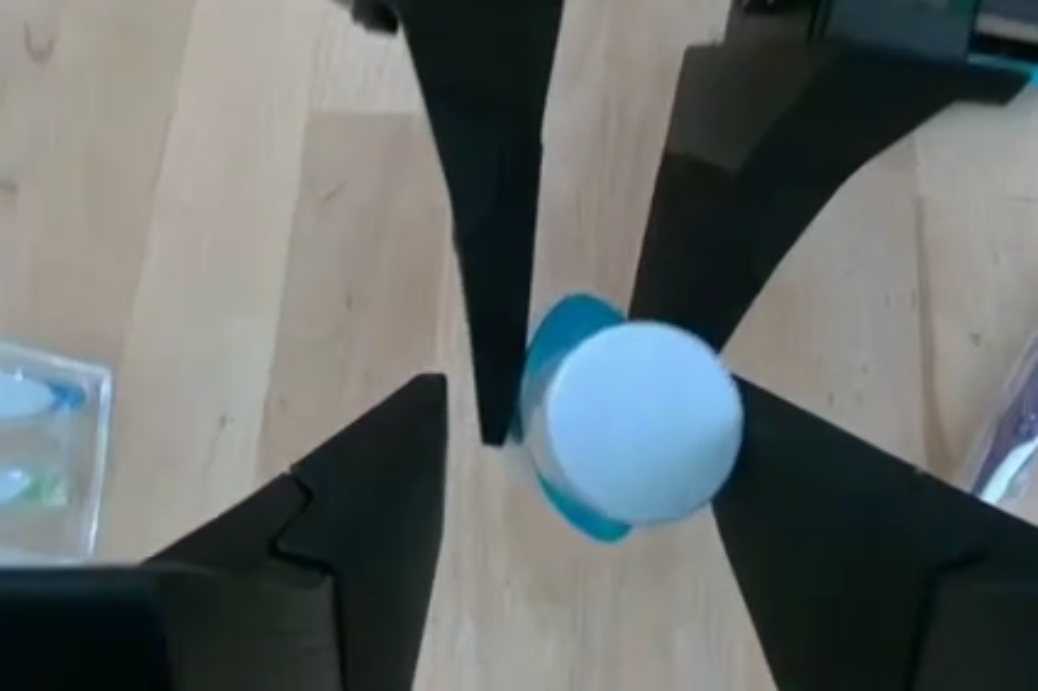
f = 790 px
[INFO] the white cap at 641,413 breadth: 0.9 inches
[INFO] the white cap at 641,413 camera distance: 3.4 inches
